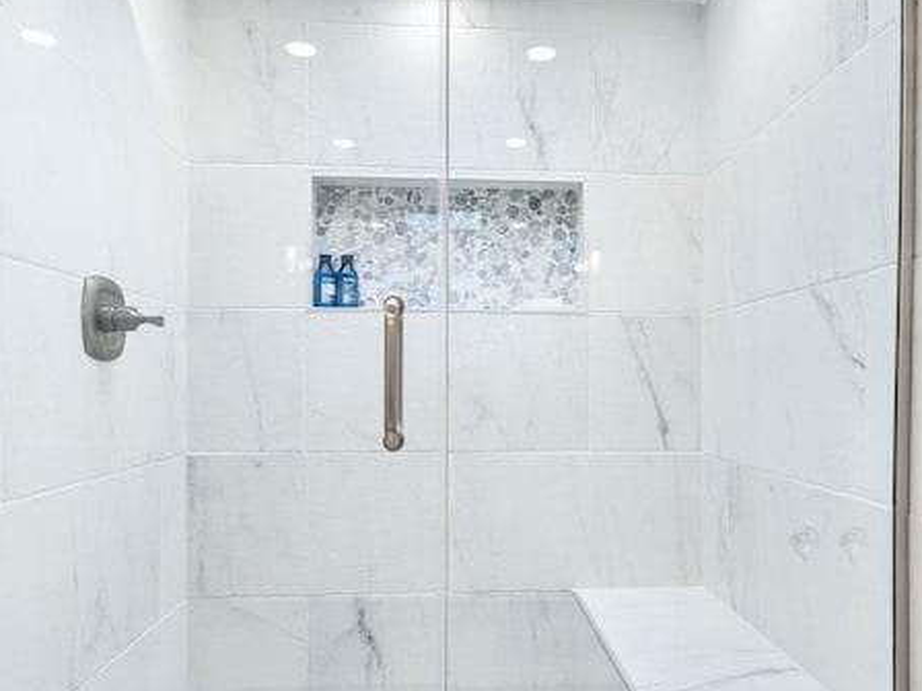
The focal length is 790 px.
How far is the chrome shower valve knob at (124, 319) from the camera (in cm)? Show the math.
Edge pixels: (104, 275), (104, 362)
Real span ~ 16.1 cm
Span in pixels = 362 - 275 = 87 px
Depth = focal length * real span / span in pixels = 790 * 16.1 / 87 = 146.2 cm
